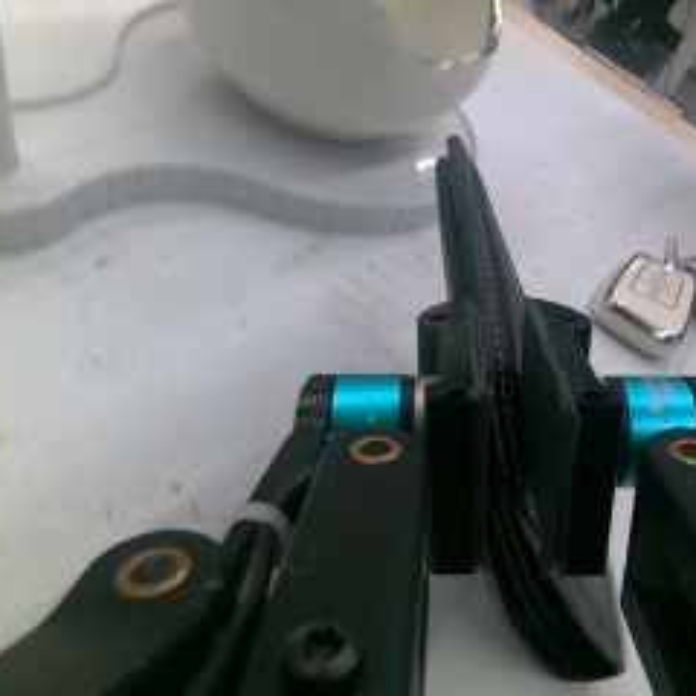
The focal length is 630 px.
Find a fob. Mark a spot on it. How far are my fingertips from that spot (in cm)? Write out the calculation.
Where the fingertips would meet: pixel (497, 389), depth ≈ 11.4 cm
Fob: pixel (645, 294), depth ≈ 29.0 cm
Ahead = object depth − fingertip depth = 29.0 − 11.4 = 17.6 cm
Right of the fingertips ≈ 8.3 cm
Down from the fingertips ≈ -3.2 cm
Total distance = √(ahead² + right² + down²) = √(17.6² + 8.3² + (-3.2)²) = 19.7 cm
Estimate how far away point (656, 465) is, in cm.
7.3
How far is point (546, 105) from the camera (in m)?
0.43
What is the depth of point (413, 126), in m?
0.26
